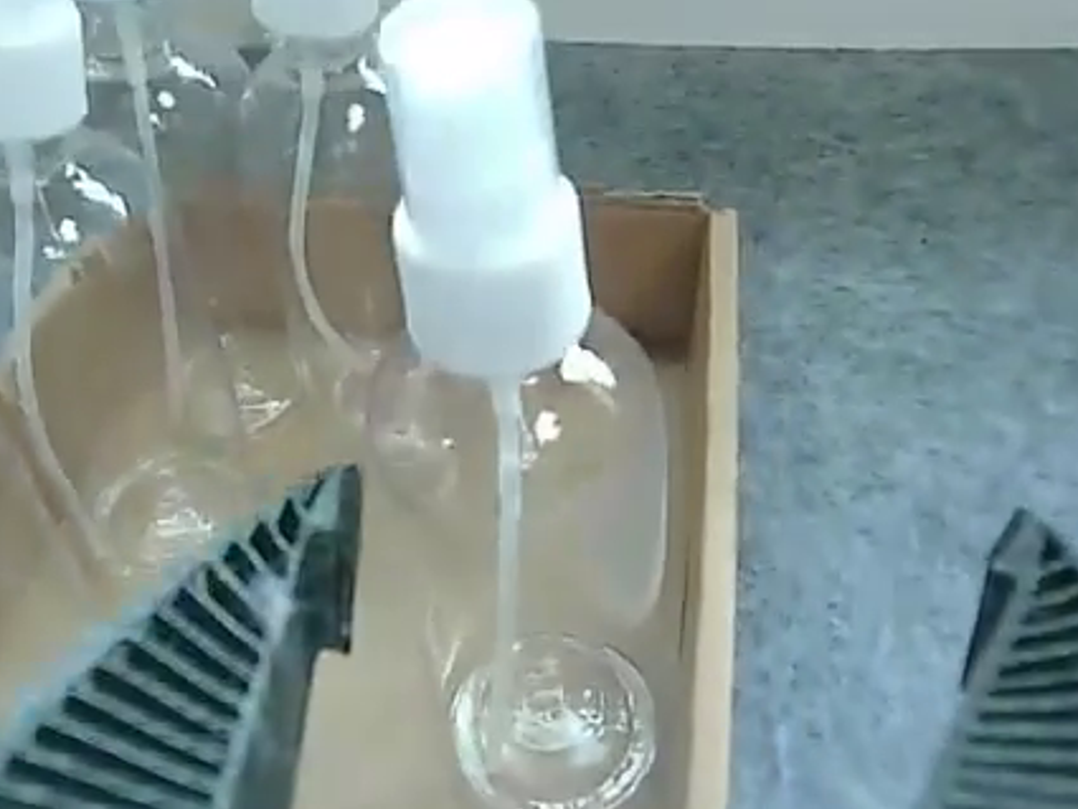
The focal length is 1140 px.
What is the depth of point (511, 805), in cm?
19.8
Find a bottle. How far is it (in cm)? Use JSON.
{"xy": [528, 670], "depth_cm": 21.6}
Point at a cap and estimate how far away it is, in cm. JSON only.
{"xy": [488, 214], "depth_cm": 13.1}
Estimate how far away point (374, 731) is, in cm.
21.0
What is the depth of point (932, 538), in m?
0.23
